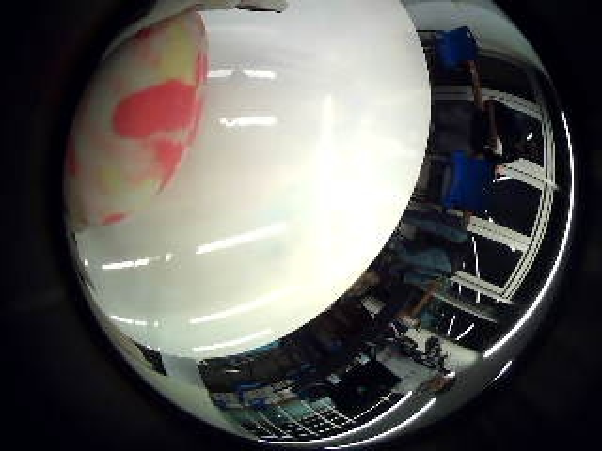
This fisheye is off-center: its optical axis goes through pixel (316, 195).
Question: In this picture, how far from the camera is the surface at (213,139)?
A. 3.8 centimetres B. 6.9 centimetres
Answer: B.

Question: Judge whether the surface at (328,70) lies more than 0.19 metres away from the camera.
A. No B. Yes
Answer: A.

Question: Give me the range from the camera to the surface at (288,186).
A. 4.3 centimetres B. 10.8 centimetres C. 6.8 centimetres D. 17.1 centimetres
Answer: B.

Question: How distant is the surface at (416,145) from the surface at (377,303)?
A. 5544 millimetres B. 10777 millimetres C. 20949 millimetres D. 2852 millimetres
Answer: D.

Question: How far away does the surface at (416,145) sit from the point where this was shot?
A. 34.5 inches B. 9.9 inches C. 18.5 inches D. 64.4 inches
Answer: B.

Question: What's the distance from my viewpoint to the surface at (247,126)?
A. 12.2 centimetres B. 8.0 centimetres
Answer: B.

